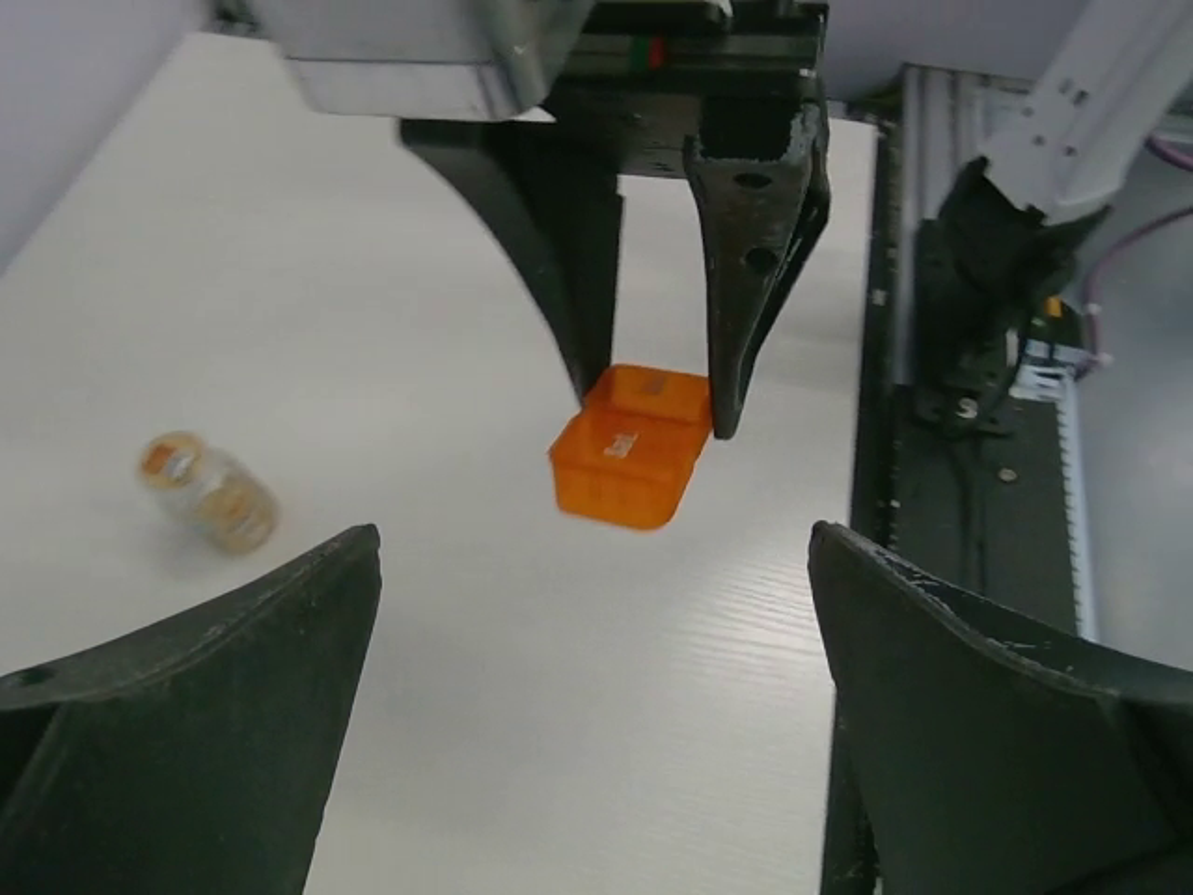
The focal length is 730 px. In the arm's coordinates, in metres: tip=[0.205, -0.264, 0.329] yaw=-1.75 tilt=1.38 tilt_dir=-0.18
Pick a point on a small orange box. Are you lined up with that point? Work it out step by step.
Small orange box: at (623, 457)
Where the gripper would land if lowered vertically: (612, 742)
Gap right in the image ≈ 0.007 m
Gap up in the image ≈ 0.047 m
Image right, in the arm's axes = (cos(yaw), sin(yaw)) = (cos(-1.75), sin(-1.75)) = (-0.178, -0.984)
Image up, in the arm's axes = (-sin(yaw), cos(yaw)) = (0.984, -0.178)
Move = gap right × image right + gap up × image up = 0.007 × (-0.178, -0.984) + 0.047 × (0.984, -0.178) = (0.045, -0.015) m
Goal = tip + move = (0.205, -0.264) + (0.045, -0.015) = (0.250, -0.279) m
Length of the move = √(0.045² + (-0.015)²) = 0.047 m
Lined up (within 0.02 m)? 0.047 ≥ 0.02, so no
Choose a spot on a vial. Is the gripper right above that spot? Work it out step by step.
Vial: at (205, 489)
Where the gripper would land if lowered vertically: (612, 742)
Gap right in the image ≈ -0.237 m
Gap up in the image ≈ 0.133 m
Image right, in the arm's axes = (cos(yaw), sin(yaw)) = (cos(-1.75), sin(-1.75)) = (-0.178, -0.984)
Image up, in the arm's axes = (-sin(yaw), cos(yaw)) = (0.984, -0.178)
Move = gap right × image right + gap up × image up = -0.237 × (-0.178, -0.984) + 0.133 × (0.984, -0.178) = (0.173, 0.210) m
Goal = tip + move = (0.205, -0.264) + (0.173, 0.210) = (0.378, -0.054) m
Length of the move = √(0.173² + 0.210²) = 0.272 m
Lined up (within 0.02 m)? 0.272 ≥ 0.02, so no
